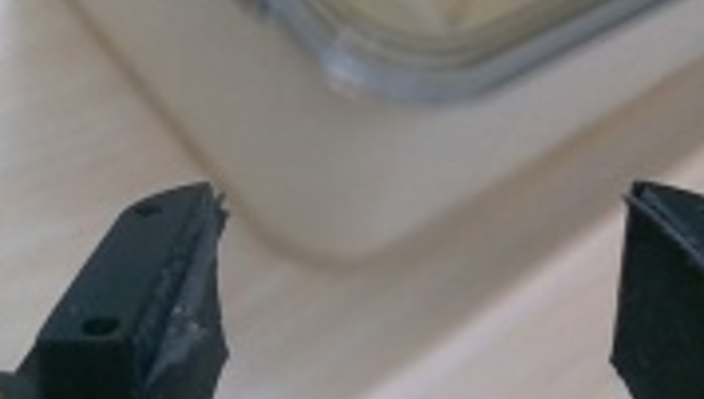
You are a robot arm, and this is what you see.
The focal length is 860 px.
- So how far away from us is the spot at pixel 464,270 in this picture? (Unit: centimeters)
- 24.6 centimeters
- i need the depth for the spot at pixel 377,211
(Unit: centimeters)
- 21.4 centimeters
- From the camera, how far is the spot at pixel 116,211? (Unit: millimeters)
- 229 millimeters
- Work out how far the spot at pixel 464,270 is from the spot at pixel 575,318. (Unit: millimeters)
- 34 millimeters
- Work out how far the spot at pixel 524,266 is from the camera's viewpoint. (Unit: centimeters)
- 25.2 centimeters
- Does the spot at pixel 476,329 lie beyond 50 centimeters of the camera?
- No
